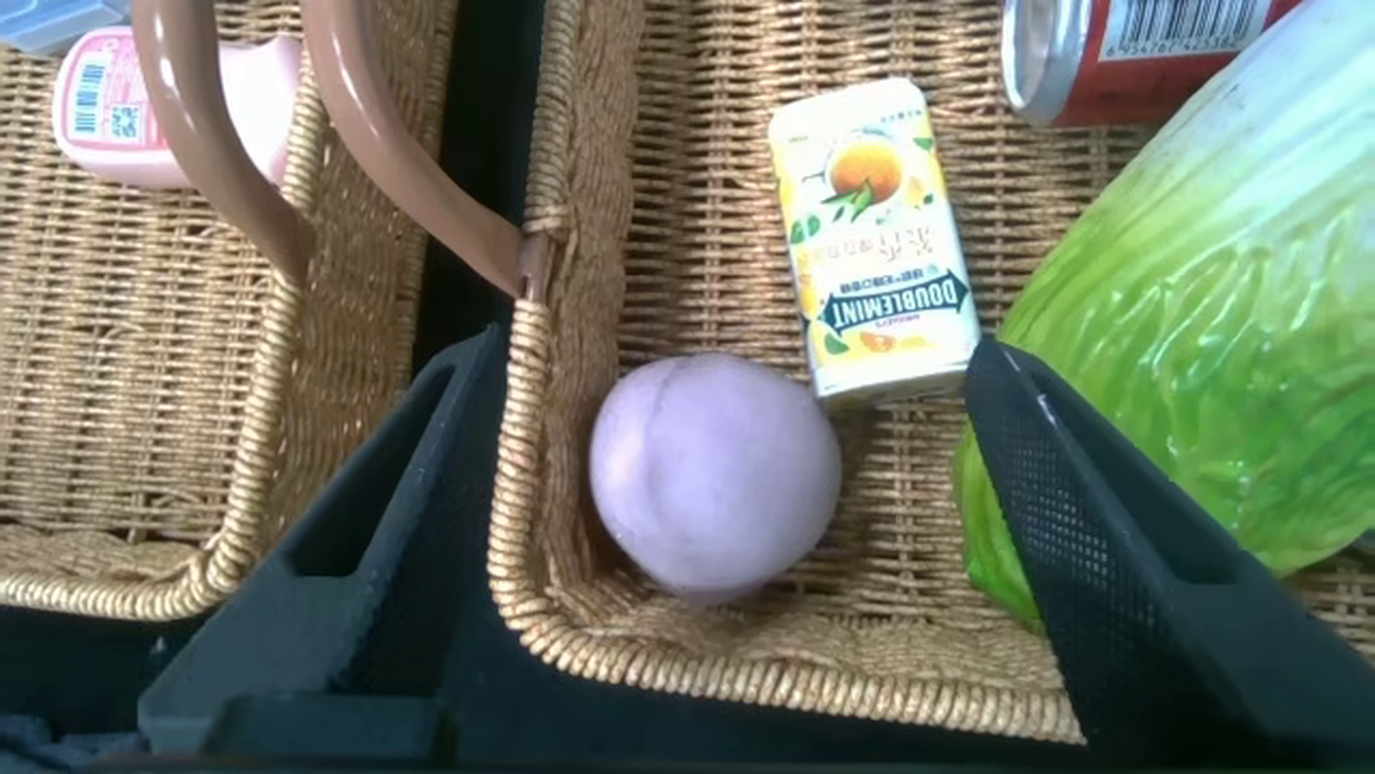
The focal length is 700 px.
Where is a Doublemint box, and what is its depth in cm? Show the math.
Position in the image: (873, 237)
Edge pixels: (846, 88), (902, 392)
Apparent size = sqrt((902 - 846)^2 + (392 - 88)^2) = 309 px
True size ≈ 8.1 cm
Depth = focal length * true size / apparent size = 700 * 8.1 / 309 = 18.3 cm
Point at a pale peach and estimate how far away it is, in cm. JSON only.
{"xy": [714, 474], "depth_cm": 17.0}
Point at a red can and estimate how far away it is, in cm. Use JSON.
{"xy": [1118, 44], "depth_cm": 16.7}
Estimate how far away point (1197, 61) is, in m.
0.17
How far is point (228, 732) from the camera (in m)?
0.06
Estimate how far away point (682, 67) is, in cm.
24.1
